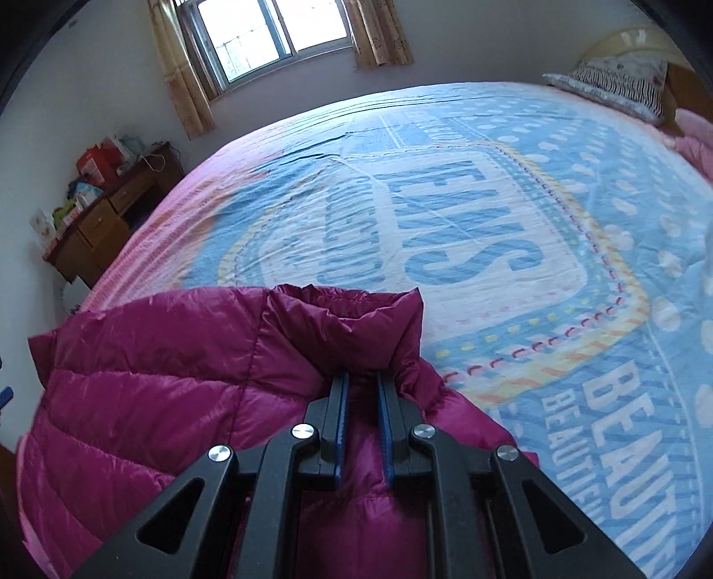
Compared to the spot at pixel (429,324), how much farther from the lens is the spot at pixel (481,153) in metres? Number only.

0.126

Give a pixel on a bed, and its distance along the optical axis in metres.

(512,200), 0.198 metres

